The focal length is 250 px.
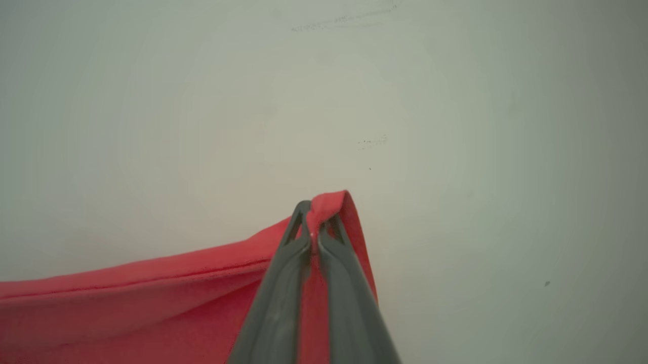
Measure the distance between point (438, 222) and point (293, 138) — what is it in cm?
17.7

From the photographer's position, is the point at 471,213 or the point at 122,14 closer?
the point at 471,213

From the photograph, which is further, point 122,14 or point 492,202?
point 122,14

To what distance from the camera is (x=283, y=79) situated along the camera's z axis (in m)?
0.262

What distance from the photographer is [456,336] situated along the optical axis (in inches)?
10.94

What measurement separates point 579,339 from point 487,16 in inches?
16.26

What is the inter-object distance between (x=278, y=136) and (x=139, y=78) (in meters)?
0.179

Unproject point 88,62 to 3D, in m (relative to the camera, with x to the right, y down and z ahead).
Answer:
(-0.296, -0.149, 0.299)

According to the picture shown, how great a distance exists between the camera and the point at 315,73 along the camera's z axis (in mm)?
269

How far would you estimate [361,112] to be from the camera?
10.36 inches

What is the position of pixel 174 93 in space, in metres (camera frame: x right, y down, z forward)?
(-0.160, -0.094, 0.265)

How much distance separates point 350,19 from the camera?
29.0 cm

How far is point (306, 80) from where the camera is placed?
0.872 ft

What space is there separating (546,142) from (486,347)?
0.815ft

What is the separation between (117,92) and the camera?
278 millimetres

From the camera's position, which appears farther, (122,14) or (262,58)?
(122,14)

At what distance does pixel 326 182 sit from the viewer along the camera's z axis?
0.857ft
